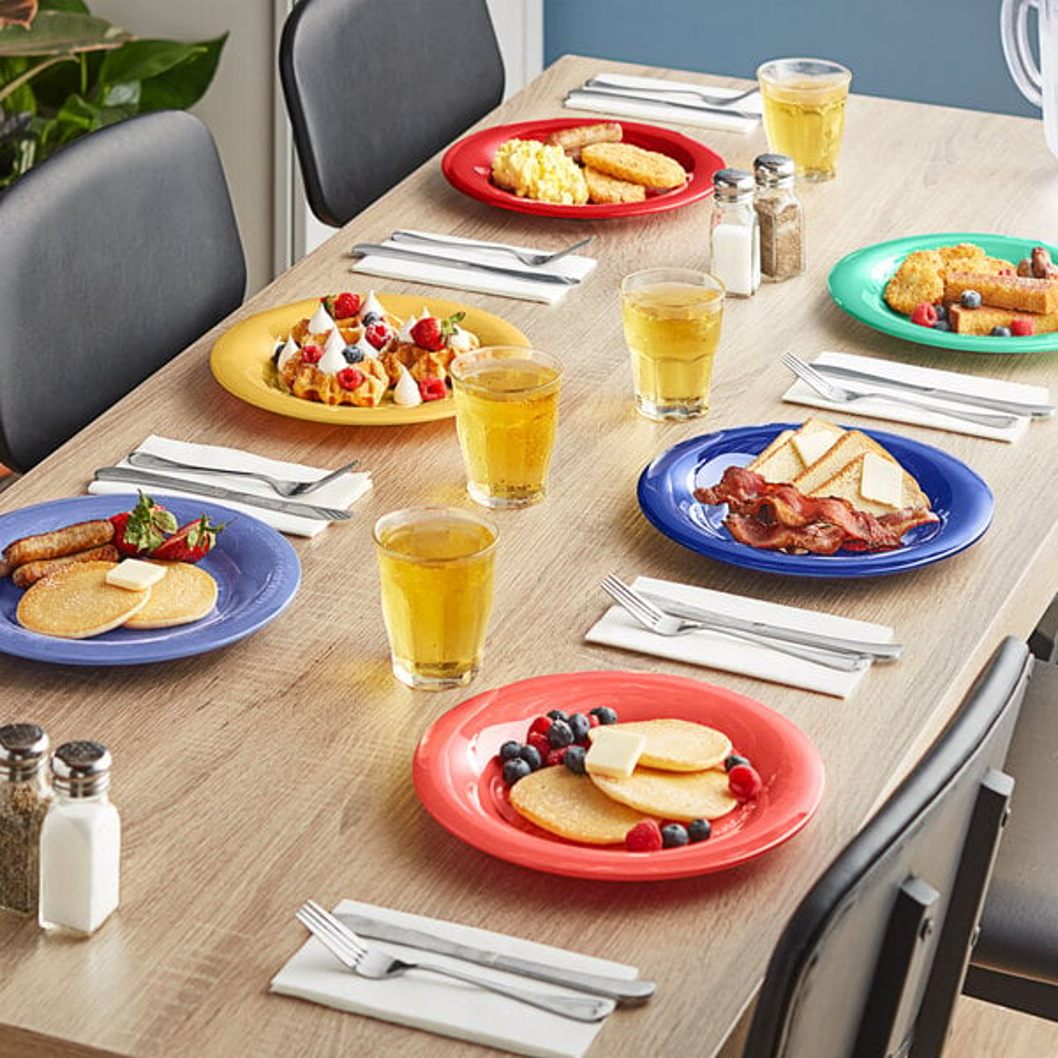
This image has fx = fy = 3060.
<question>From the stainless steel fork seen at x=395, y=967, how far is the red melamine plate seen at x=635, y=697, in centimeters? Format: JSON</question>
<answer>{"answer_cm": 31.7}</answer>
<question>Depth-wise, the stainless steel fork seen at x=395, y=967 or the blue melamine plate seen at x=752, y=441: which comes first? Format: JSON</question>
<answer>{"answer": "stainless steel fork"}</answer>
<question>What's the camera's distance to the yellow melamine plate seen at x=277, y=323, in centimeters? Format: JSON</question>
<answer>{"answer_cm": 259.0}</answer>
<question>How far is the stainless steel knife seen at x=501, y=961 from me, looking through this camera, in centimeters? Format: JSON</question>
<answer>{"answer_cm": 178.2}</answer>
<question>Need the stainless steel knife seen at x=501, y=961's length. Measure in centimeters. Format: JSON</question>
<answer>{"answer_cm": 18.8}</answer>
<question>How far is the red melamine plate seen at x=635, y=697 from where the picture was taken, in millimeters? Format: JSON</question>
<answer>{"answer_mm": 2021}</answer>
